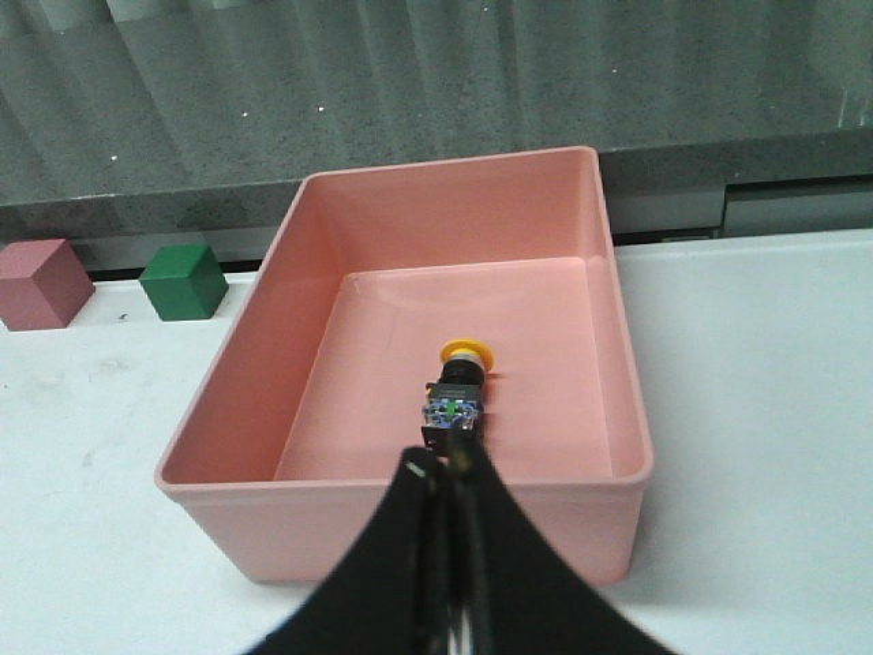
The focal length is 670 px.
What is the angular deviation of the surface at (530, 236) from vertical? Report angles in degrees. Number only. 0
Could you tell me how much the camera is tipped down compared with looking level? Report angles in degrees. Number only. 40
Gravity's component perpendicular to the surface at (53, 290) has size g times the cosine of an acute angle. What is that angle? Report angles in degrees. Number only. 90
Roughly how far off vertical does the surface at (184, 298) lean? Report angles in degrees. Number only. 1
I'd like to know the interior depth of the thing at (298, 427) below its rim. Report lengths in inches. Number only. 3.9
